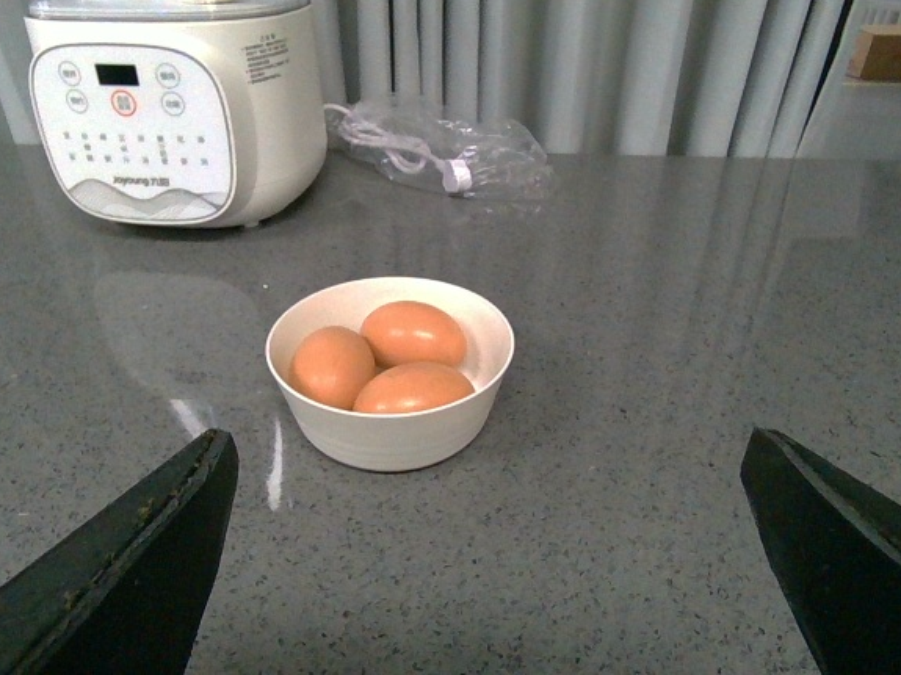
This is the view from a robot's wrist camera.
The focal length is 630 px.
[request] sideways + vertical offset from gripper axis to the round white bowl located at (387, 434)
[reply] left: 25mm and down: 107mm
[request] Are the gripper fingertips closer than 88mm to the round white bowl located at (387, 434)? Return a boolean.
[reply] false
